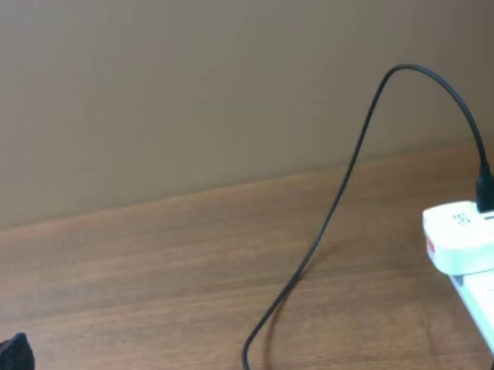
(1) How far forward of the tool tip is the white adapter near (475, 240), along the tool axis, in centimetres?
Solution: 21.6 cm
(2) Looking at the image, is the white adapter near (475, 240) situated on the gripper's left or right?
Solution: right
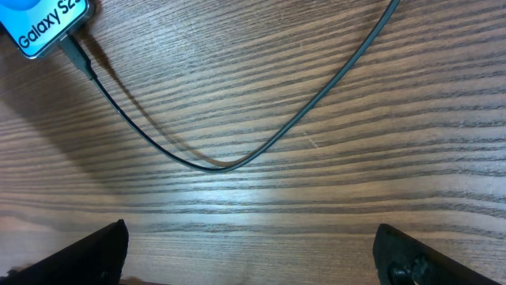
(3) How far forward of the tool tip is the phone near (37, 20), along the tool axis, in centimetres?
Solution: 13.7 cm
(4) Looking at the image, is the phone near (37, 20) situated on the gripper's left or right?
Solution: left
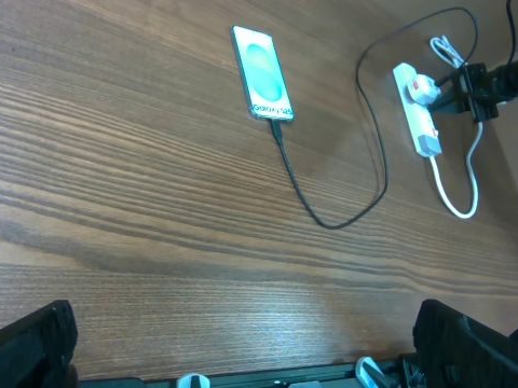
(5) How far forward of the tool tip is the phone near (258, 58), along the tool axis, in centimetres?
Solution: 44.7 cm
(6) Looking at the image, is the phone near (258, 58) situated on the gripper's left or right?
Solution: right
